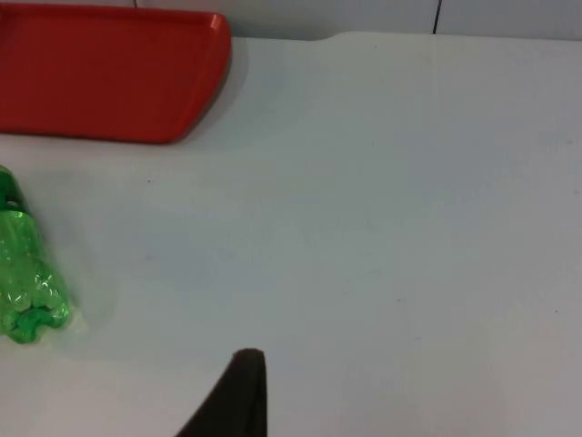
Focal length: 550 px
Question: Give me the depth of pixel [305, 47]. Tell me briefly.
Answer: Pixel [305, 47] sits 71.5 cm from the camera.

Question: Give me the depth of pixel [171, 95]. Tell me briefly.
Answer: Pixel [171, 95] sits 64.7 cm from the camera.

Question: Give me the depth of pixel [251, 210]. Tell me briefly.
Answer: Pixel [251, 210] sits 53.2 cm from the camera.

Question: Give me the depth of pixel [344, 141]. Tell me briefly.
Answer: Pixel [344, 141] sits 59.6 cm from the camera.

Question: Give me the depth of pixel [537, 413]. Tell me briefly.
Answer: Pixel [537, 413] sits 39.8 cm from the camera.

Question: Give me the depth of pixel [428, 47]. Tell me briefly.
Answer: Pixel [428, 47] sits 70.7 cm from the camera.

